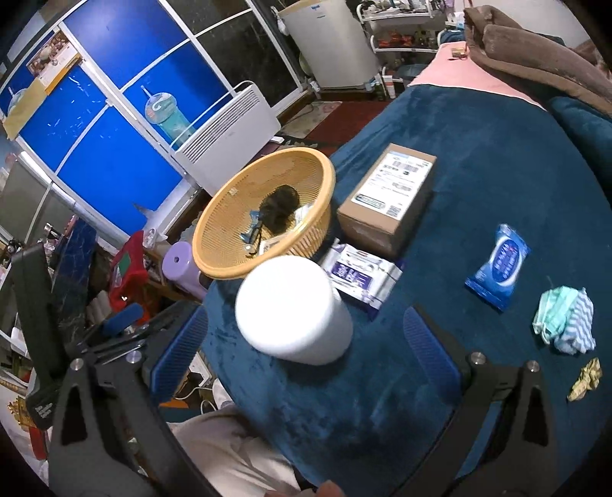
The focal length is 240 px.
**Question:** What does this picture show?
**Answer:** It shows a gripper's view of a cluttered room, with a basket, a box, packets and a white cylindrical object resting on a dark blue plush cover.

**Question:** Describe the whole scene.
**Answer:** A dark blue plush cover is spread over a bed-like surface, with a yellow plastic basket, a white cylindrical object, a brown cardboard box, a white and purple packet, a blue packet and some crumpled items on it. Two black gripper fingers with blue pads reach in from the bottom of the view. Behind are a white panel heater, glass-paned doors with blue panels, and a cluttered area on the left.

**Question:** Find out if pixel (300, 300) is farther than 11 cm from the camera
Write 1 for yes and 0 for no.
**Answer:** 1

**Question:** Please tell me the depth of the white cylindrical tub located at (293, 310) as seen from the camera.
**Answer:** 19.3 cm

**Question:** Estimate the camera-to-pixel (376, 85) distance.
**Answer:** 134.4 cm

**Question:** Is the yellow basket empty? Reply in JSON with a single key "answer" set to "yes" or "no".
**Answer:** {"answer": "no"}

